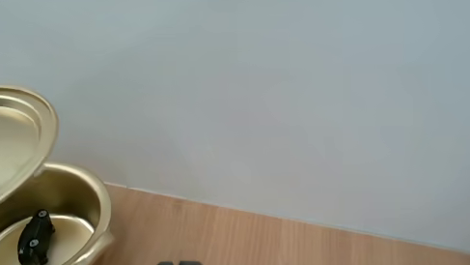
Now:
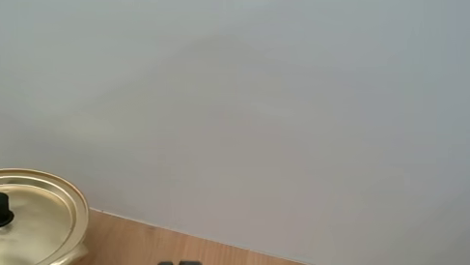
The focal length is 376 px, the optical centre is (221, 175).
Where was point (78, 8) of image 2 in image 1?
out of view
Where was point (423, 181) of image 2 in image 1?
out of view
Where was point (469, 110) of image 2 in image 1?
out of view
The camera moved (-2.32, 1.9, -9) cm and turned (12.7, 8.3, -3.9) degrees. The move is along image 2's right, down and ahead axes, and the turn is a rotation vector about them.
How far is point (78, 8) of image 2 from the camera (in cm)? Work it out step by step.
Match in image 1: out of view, so can't triangulate
Depth by eye: about 36.2 cm
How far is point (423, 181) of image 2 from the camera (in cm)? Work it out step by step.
Match in image 1: out of view, so can't triangulate
Depth by eye: about 40.0 cm
